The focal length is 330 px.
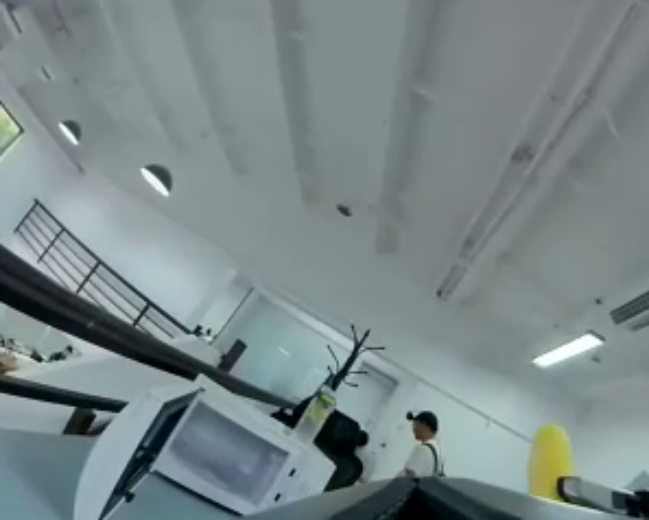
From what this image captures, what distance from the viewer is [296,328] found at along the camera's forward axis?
5.800 metres

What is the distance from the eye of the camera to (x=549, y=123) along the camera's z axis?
6.357ft

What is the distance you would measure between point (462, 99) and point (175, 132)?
4.860 m

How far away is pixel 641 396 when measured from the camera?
2614 millimetres

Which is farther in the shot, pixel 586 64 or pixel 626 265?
pixel 626 265

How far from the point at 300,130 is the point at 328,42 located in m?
1.352

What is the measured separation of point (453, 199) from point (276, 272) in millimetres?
2949

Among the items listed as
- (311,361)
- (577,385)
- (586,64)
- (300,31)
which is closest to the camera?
(586,64)

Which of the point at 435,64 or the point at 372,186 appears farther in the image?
the point at 372,186

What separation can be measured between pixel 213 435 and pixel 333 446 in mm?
804

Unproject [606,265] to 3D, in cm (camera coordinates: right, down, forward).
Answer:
(252.1, -4.6, 231.8)

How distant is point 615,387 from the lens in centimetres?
307.5

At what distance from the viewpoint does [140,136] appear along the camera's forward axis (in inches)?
243.05

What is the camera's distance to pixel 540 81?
1881 mm

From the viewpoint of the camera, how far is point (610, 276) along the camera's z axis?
2341 mm

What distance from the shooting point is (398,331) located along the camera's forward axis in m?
4.584

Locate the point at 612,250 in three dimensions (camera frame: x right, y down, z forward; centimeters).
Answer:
(244.2, -18.5, 217.9)

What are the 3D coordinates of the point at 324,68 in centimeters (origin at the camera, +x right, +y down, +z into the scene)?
(-6.5, -189.7, 319.1)

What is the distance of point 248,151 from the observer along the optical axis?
513.2 centimetres

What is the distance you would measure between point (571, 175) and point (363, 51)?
2.039 meters

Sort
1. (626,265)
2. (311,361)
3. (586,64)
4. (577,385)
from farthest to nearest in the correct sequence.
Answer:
(311,361) → (577,385) → (626,265) → (586,64)

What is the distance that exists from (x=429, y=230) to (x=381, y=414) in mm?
2649

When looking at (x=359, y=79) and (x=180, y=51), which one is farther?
(x=180, y=51)
